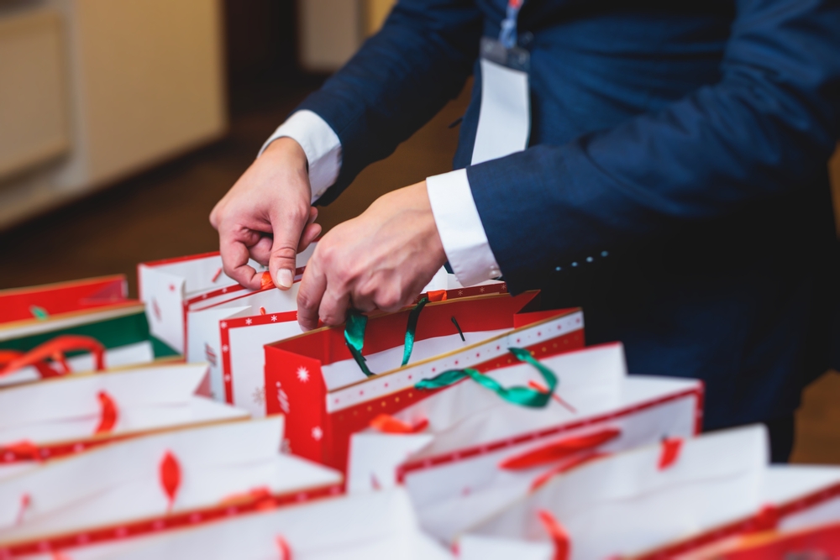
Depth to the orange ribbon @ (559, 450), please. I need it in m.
roughly 0.827 m
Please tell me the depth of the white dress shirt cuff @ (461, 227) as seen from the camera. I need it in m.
roughly 0.910 m
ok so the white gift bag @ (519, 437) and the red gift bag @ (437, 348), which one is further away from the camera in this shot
the red gift bag
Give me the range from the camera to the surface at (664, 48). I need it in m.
roughly 0.998 m
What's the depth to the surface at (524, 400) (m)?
roughly 0.847 m
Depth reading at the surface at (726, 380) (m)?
roughly 1.040 m
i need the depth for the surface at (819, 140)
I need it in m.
roughly 0.855 m
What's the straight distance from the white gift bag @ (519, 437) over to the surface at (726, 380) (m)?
roughly 0.298 m
